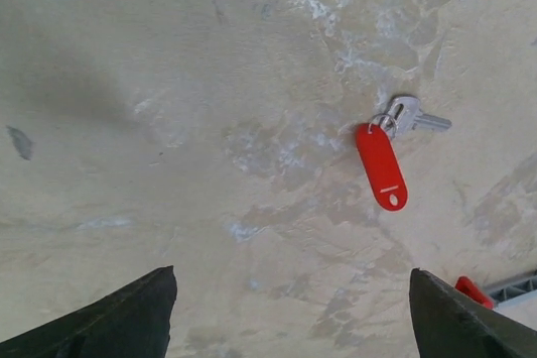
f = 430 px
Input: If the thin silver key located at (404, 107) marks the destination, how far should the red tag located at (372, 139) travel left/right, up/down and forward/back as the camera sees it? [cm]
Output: 1.9 centimetres right, then 1.9 centimetres up, then 0.8 centimetres forward
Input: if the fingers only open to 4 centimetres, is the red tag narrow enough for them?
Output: Yes
